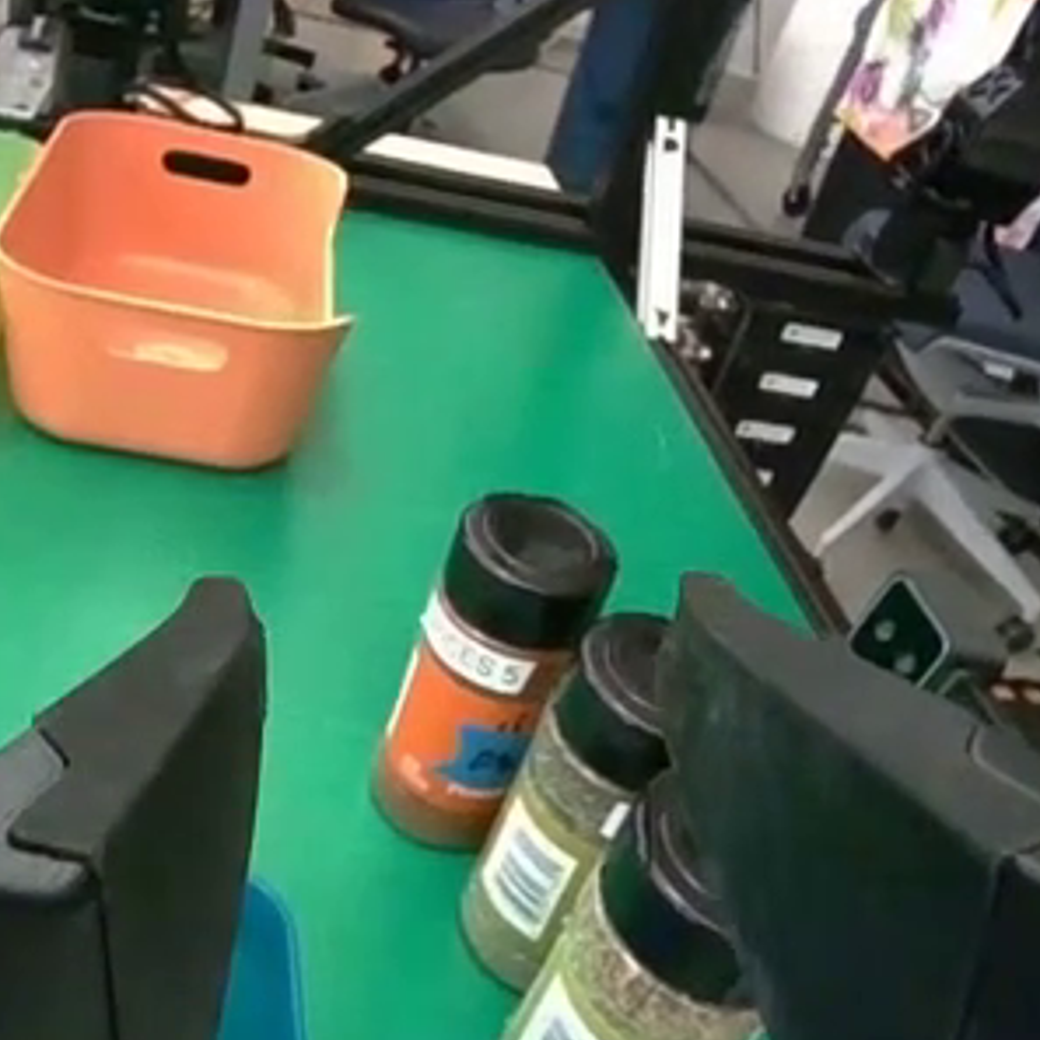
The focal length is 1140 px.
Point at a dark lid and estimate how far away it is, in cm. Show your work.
Pixel: (534, 555)
Opposite edges: (451, 546), (604, 597)
Size in the image = √((604 − 451)² + (597 − 546)²) = 161 px
Actual size ≈ 4.2 cm
Distance from the camera = focal length × actual size / size in the image = 1140 × 4.2 / 161 = 29.7 cm
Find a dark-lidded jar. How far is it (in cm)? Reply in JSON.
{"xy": [597, 758], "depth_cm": 26.7}
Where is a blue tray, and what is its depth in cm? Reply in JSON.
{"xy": [278, 975], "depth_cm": 23.3}
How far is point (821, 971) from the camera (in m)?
0.076
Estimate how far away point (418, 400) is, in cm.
58.9
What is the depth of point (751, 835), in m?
0.086
